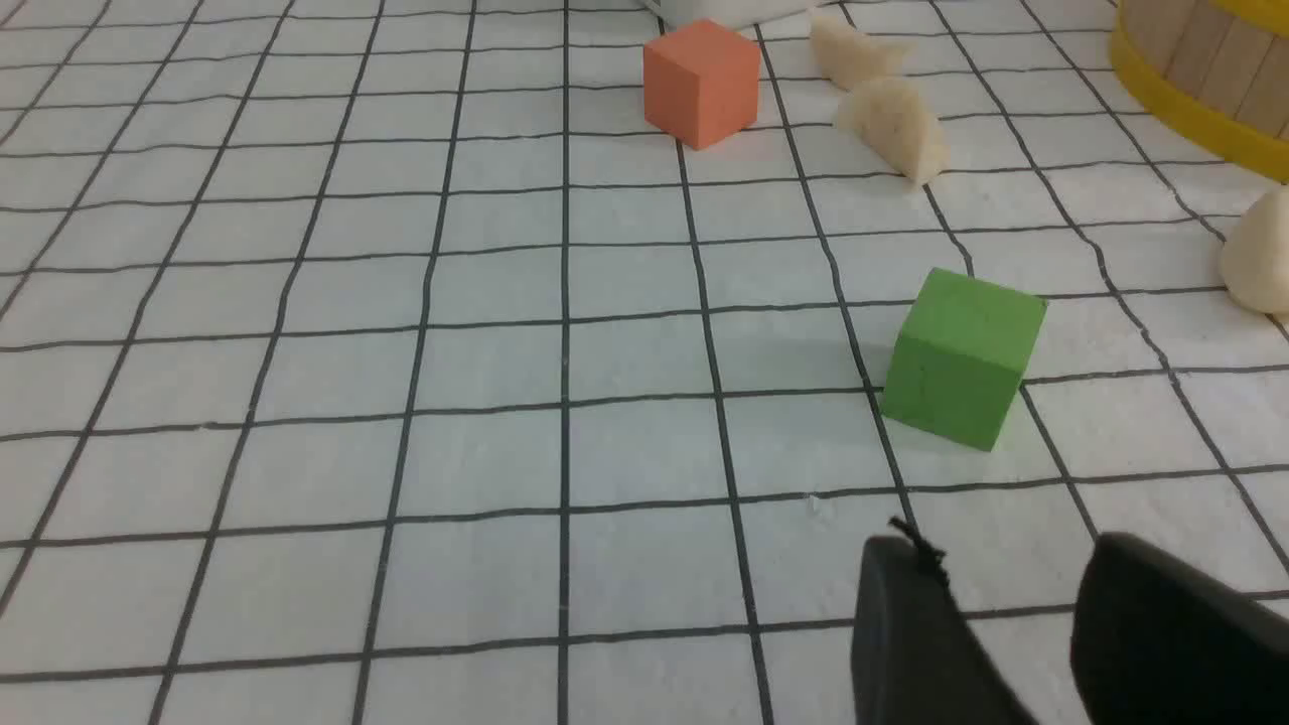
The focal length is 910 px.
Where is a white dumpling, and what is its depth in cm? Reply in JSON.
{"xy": [883, 114], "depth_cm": 38.1}
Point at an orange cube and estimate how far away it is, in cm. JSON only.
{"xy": [700, 61], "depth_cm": 37.5}
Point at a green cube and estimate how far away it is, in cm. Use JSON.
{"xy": [969, 333], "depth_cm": 26.0}
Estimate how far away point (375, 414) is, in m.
0.285
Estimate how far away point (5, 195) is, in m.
0.370
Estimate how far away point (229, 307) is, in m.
0.320
